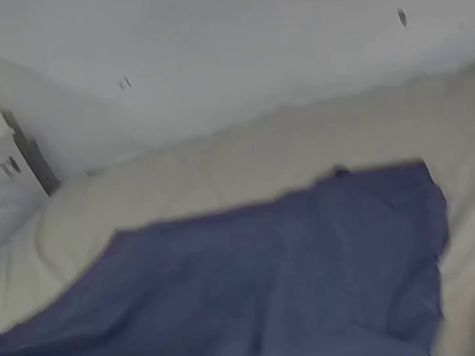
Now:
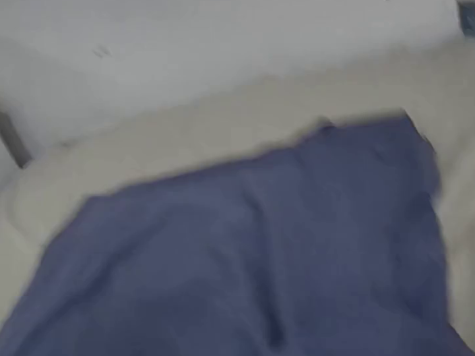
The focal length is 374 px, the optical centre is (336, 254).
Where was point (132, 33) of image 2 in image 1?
[156, 62]
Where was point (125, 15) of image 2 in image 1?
[148, 44]
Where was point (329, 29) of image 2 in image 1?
[350, 56]
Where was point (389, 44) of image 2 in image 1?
[410, 70]
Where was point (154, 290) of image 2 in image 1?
[172, 336]
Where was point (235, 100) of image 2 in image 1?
[257, 132]
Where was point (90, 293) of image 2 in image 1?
[113, 333]
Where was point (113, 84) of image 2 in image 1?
[139, 110]
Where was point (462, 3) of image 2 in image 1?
out of view
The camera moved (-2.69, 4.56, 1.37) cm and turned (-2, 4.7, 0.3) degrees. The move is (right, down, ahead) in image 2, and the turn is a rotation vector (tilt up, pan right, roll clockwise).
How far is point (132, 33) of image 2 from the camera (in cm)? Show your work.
Match in image 1: (156, 62)
Lens distortion: too large to triangulate
Depth by eye ~ 100.3 cm
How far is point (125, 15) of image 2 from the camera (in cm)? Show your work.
Match in image 1: (148, 44)
Lens distortion: too large to triangulate
Depth by eye ~ 95.6 cm
